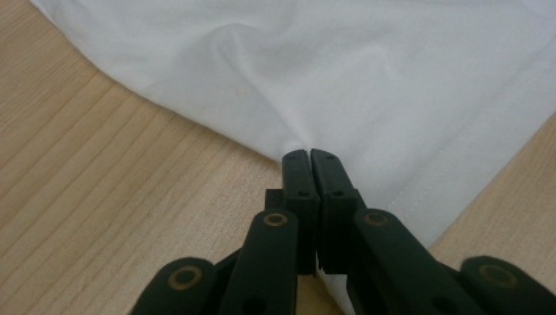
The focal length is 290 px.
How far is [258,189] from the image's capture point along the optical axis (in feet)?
0.381

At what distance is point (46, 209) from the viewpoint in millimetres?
117

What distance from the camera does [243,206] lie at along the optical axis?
0.114 m

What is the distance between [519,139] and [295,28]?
4.17 inches

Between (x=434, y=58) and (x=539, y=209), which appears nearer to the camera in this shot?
(x=539, y=209)

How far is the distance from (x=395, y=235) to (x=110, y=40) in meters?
0.149

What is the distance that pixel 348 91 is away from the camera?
112 mm

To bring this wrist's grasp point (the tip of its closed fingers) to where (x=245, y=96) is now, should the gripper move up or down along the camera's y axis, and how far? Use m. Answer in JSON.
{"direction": "up", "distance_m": 0.031}

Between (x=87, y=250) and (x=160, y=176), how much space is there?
40mm

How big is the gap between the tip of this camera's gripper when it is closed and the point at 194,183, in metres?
0.045

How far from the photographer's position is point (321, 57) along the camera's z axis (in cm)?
11.8

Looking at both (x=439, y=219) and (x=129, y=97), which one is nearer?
(x=439, y=219)

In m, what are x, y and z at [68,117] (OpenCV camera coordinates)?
(-0.095, -0.018, 0.128)

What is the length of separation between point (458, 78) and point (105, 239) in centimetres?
16.6

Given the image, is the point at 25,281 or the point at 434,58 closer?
the point at 25,281

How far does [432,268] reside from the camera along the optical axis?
5.4 centimetres

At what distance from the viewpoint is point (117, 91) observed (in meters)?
0.131

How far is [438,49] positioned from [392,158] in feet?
0.224

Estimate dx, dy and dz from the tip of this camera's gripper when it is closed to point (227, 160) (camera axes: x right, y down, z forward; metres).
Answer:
(-0.031, -0.006, 0.006)

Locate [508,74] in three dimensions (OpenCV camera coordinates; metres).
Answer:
(0.103, -0.038, 0.127)

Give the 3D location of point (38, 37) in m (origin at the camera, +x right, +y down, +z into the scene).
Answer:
(-0.120, -0.060, 0.142)

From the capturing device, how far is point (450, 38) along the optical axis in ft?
0.436

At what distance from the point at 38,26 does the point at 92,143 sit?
0.075 m

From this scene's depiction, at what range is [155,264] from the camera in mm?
109

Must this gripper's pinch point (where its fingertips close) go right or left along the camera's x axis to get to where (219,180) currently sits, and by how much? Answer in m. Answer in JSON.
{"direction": "left", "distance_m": 0.034}
